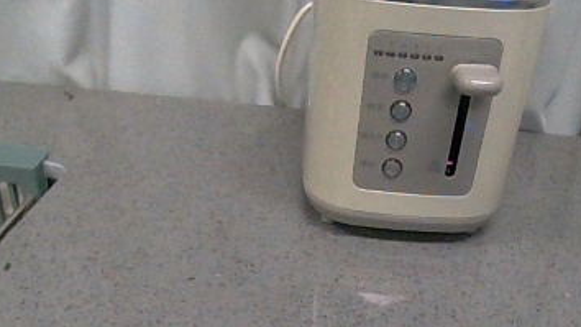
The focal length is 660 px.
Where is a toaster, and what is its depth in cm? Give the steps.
Location: (429, 20)
Edges: (311, 73), (526, 90)
Size in the image = √((526 − 311)² + (90 − 73)²) = 216 px
Real size ≈ 14.2 cm
Depth = focal length × real size / size in the image = 660 × 14.2 / 216 = 43.4 cm
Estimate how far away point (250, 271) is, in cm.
45.2
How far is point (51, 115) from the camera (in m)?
0.674
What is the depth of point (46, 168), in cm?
57.6
